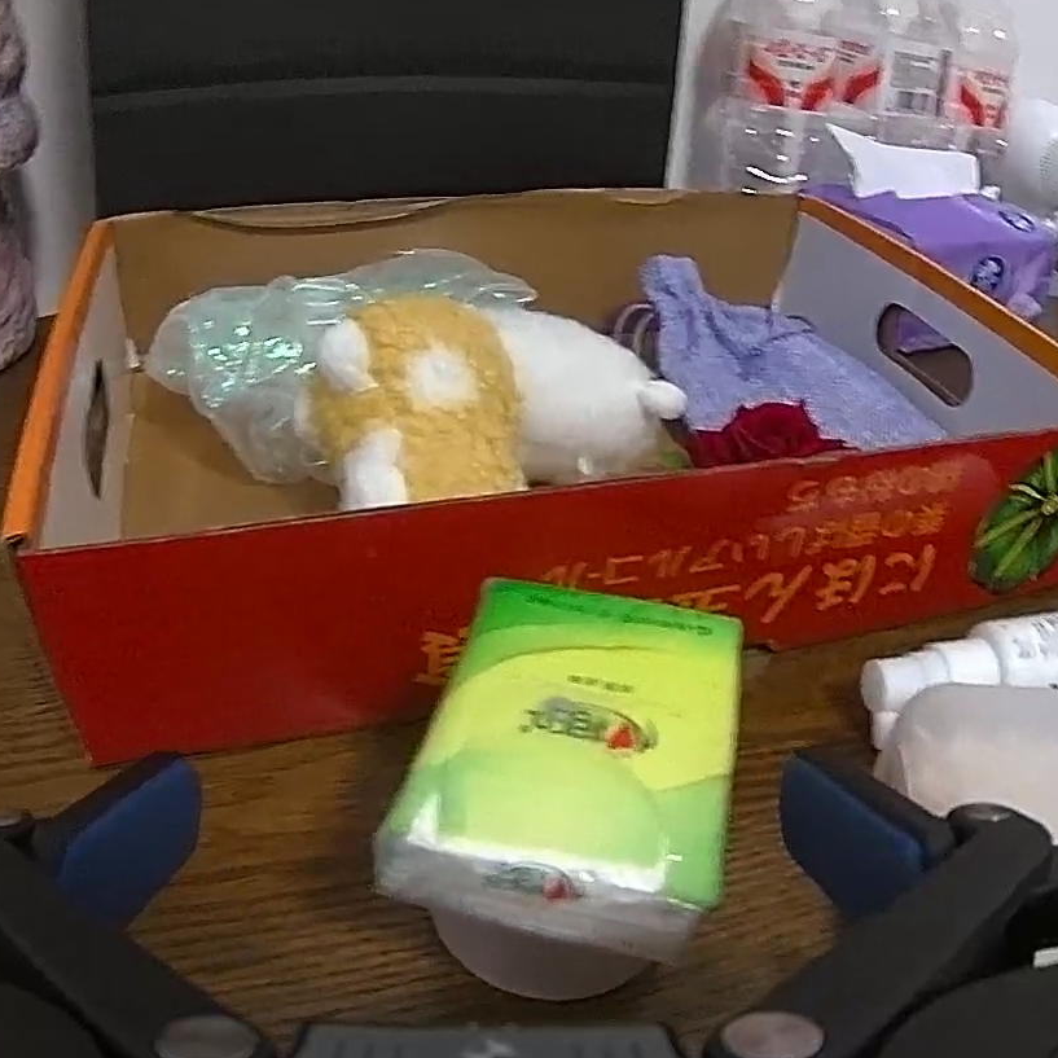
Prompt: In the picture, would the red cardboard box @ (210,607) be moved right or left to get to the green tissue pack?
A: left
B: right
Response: B

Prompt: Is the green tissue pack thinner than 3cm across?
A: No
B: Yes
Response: A

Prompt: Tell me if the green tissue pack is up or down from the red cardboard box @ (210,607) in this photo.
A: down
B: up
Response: A

